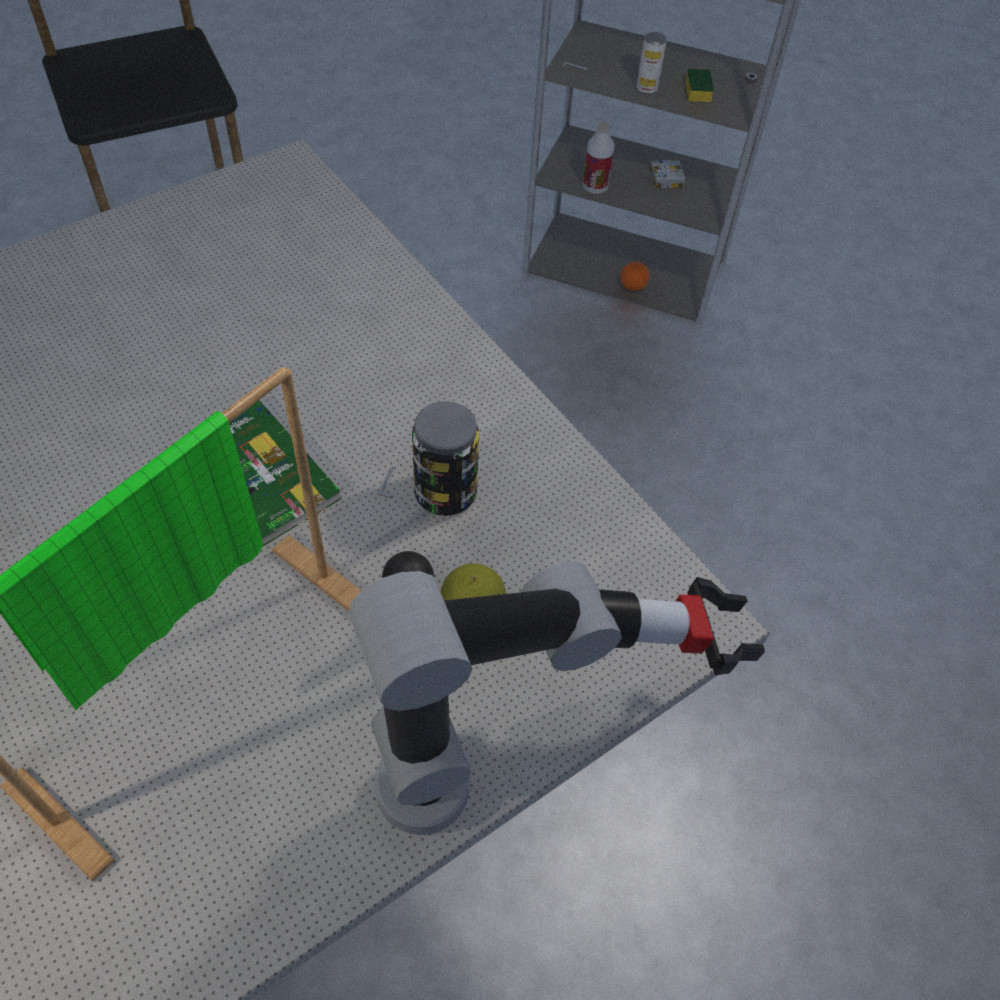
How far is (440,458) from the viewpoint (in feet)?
4.220

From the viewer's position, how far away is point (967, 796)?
2.140 m

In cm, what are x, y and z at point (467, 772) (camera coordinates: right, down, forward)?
(-3.4, 28.2, 105.2)

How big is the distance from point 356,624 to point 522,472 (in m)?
0.615

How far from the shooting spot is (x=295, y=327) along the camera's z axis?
1.589 meters

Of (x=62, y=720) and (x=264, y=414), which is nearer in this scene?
(x=62, y=720)

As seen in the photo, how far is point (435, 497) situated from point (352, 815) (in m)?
0.422

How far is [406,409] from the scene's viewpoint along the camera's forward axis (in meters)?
1.502

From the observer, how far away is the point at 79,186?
3157mm

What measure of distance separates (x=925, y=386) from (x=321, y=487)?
2036 millimetres

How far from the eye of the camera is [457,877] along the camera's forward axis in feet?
6.563

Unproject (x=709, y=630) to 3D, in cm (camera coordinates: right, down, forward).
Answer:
(23.1, 14.4, 112.3)

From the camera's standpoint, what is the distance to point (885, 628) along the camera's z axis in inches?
93.16

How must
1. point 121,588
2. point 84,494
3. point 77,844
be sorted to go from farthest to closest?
point 84,494
point 77,844
point 121,588

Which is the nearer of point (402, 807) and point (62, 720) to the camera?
point (402, 807)

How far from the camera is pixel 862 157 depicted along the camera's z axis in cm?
341.2

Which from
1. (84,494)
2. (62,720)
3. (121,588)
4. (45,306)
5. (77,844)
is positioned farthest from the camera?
(45,306)

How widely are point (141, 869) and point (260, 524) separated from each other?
449mm

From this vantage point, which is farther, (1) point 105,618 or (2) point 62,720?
(2) point 62,720

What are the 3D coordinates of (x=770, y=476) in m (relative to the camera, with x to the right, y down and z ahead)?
(0.694, -0.060, 2.611)

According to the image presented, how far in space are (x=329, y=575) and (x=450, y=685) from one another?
1.610 feet

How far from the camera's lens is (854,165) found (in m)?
3.385

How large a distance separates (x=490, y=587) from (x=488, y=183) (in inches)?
90.26
